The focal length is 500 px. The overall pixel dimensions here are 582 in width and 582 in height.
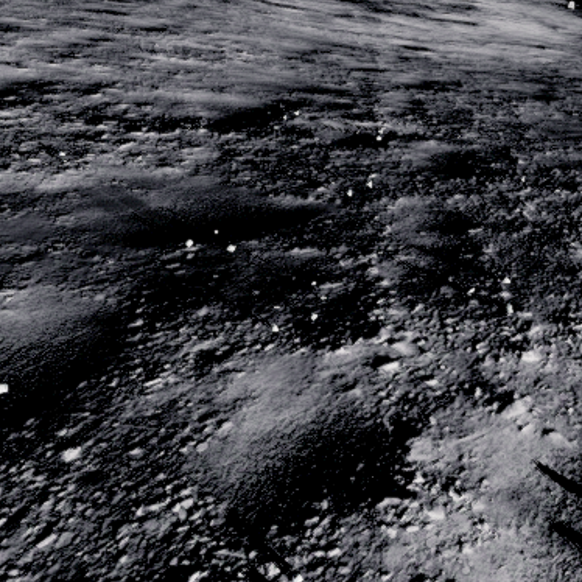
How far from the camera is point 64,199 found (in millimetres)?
3459

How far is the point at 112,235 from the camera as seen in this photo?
302 cm

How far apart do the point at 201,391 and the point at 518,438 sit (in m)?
1.22

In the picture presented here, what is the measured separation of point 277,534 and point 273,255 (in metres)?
1.72

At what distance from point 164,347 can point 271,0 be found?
1295 centimetres

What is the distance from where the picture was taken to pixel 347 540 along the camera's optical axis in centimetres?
138

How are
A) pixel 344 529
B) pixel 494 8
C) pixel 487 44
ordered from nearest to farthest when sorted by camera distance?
pixel 344 529
pixel 487 44
pixel 494 8

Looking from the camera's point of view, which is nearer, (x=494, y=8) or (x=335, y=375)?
(x=335, y=375)

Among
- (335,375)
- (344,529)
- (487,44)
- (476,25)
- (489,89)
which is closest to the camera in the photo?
(344,529)

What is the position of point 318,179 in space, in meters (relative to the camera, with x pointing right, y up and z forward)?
(0.24, 0.84, 4.08)

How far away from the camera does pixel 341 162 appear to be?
14.8 feet

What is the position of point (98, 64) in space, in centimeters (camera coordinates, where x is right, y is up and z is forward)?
(-204, 241, 630)

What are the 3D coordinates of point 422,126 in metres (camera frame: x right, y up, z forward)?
(1.53, 1.82, 5.86)

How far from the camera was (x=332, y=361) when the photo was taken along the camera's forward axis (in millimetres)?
2069

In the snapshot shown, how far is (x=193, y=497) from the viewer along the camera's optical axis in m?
1.53

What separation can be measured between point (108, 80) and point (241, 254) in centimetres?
384

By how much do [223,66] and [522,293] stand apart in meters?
5.86

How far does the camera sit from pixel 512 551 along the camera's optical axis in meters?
1.34

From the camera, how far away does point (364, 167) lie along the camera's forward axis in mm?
4440

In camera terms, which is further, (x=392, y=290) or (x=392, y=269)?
(x=392, y=269)

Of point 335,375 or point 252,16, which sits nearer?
point 335,375

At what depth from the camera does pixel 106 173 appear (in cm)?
389

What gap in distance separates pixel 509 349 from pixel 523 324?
0.24 metres
